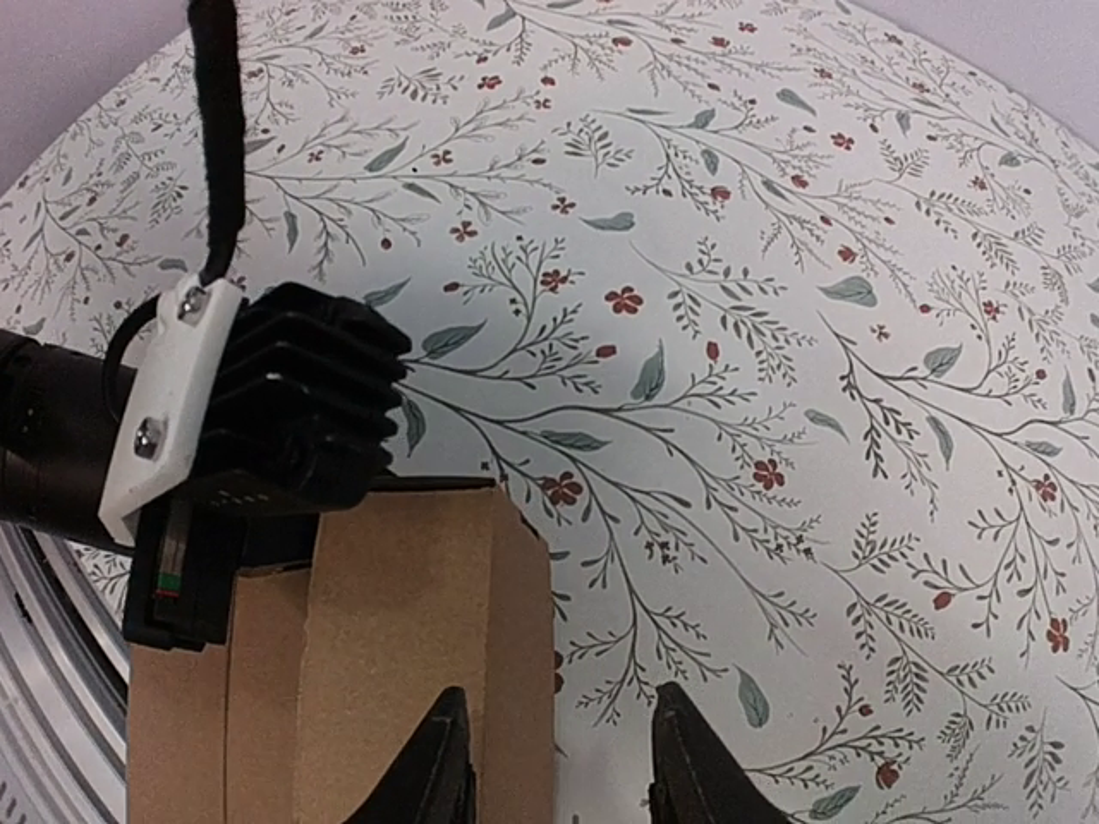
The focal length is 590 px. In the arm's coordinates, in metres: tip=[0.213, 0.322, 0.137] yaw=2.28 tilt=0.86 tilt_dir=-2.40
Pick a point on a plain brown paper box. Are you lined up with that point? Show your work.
Plain brown paper box: at (280, 725)
Where the gripper would land if lowered vertically: (572, 683)
Offset right in the image ≈ -0.115 m
Offset up in the image ≈ -0.023 m
Image right, in the arm's axes = (cos(yaw), sin(yaw)) = (cos(2.28), sin(2.28)) = (-0.651, 0.759)
Image up, in the arm's axes = (-sin(yaw), cos(yaw)) = (-0.759, -0.651)
Move = offset right × image right + offset up × image up = -0.115 × (-0.651, 0.759) + (-0.023) × (-0.759, -0.651) = (0.092, -0.072) m
Target = tip + move = (0.213, 0.322) + (0.092, -0.072) = (0.305, 0.250) m
Length of the move = √(0.092² + (-0.072)²) = 0.117 m
Lined up (within 0.02 m)? 0.117 ≥ 0.02, so no
